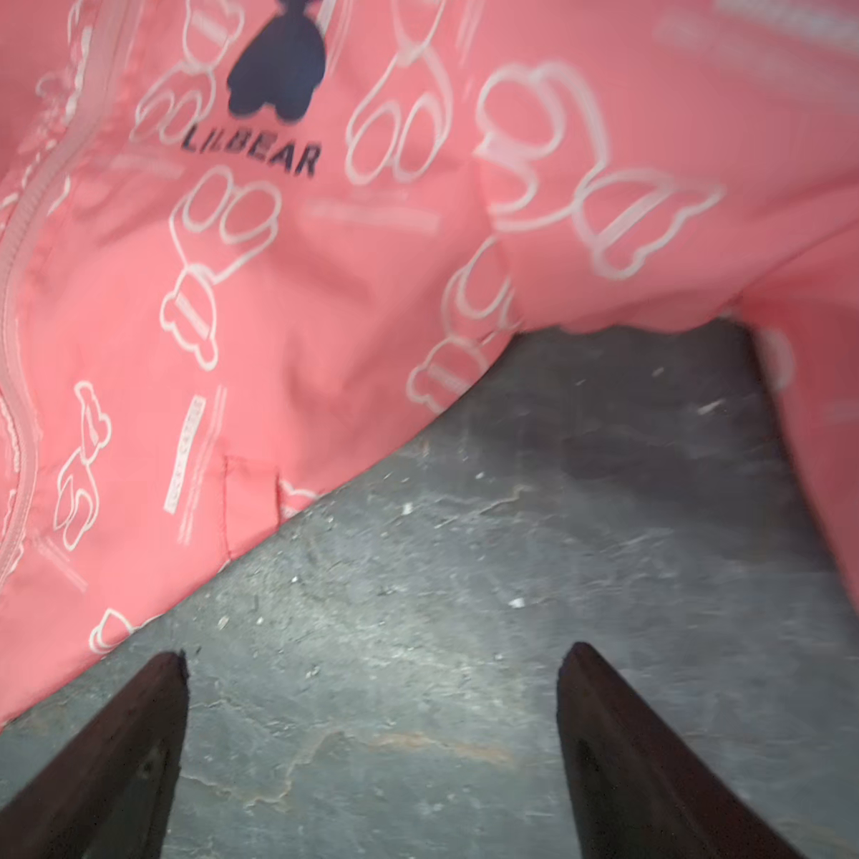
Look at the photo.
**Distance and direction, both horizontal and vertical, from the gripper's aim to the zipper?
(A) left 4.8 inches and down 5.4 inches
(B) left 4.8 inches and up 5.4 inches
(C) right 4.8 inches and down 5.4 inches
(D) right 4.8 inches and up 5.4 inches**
B

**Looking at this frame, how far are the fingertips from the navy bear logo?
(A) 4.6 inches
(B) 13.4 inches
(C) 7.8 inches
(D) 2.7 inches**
C

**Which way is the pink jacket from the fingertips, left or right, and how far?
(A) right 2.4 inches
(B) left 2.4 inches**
B

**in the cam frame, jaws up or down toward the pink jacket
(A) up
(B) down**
A

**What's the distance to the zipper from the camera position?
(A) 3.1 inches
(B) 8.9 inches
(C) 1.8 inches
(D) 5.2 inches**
B

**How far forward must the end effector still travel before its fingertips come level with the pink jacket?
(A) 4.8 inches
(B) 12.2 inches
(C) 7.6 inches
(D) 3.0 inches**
A

